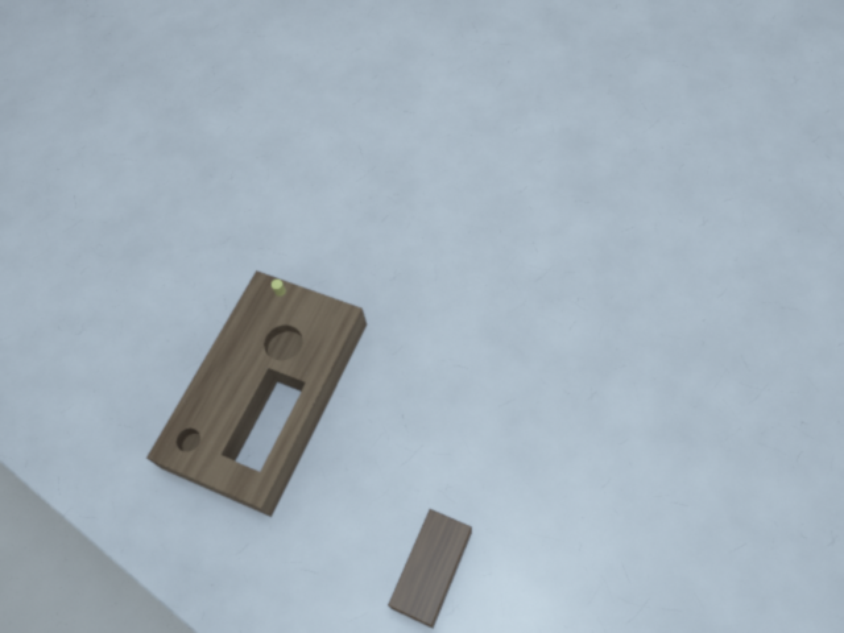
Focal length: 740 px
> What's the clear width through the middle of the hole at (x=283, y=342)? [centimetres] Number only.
4
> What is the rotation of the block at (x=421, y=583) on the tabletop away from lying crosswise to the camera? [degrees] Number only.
66
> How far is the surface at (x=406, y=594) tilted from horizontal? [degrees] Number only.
0
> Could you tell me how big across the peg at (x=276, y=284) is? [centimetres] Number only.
1
